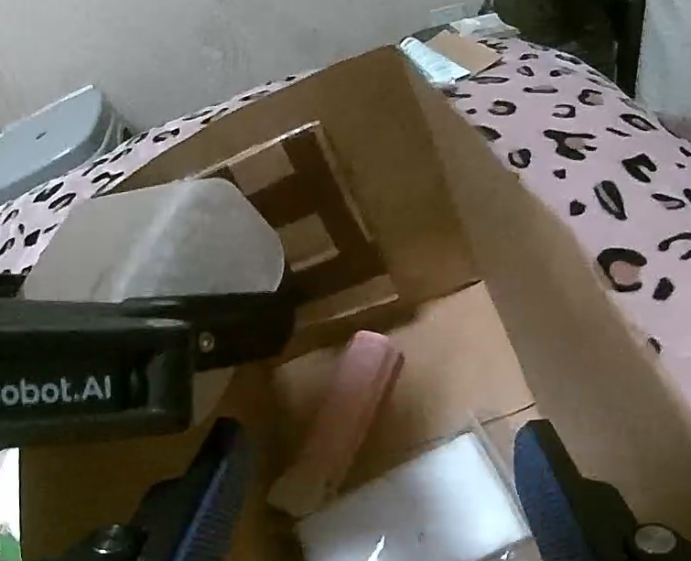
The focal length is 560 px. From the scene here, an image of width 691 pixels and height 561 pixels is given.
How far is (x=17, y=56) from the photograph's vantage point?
3.280 feet

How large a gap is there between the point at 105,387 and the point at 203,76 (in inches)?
47.41

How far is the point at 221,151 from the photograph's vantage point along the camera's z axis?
218 millimetres

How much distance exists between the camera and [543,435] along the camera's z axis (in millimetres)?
106

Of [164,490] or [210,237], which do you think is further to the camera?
[210,237]

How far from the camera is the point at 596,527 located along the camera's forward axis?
0.08 meters

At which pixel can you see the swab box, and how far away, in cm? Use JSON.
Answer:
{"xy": [173, 242], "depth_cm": 13.6}

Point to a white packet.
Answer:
(411,525)

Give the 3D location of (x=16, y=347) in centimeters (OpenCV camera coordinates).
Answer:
(-5.2, 1.0, 7.8)

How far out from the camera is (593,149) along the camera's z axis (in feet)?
1.31

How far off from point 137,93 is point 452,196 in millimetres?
1092

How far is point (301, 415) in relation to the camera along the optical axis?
0.29 meters

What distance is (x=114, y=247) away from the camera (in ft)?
0.47

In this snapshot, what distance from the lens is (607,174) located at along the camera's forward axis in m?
0.37

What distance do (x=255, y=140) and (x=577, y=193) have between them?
244 mm

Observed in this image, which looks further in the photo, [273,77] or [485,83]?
[273,77]

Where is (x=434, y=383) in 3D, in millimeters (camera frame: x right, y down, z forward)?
(45, 53, 281)

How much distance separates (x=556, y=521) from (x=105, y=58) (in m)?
1.24

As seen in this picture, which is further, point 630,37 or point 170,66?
point 170,66
